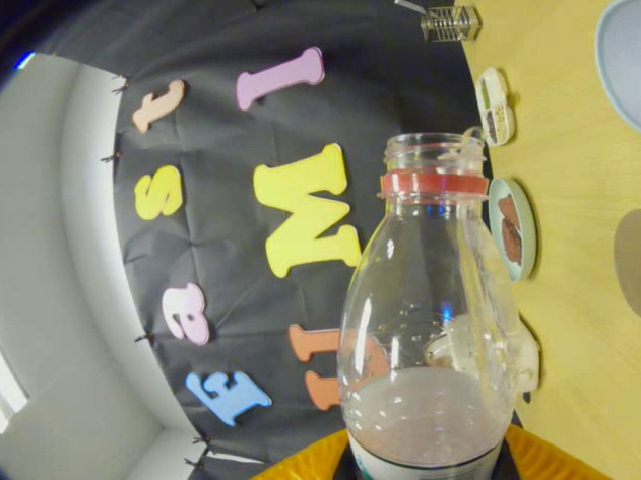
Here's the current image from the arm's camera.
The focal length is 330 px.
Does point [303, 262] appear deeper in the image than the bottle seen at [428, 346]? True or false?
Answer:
true
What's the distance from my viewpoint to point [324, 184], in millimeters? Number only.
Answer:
840
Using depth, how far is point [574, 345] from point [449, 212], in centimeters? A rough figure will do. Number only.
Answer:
42
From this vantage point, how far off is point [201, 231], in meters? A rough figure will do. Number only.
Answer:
1.02
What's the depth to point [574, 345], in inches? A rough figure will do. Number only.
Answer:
13
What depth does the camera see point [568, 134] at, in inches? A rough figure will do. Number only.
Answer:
11
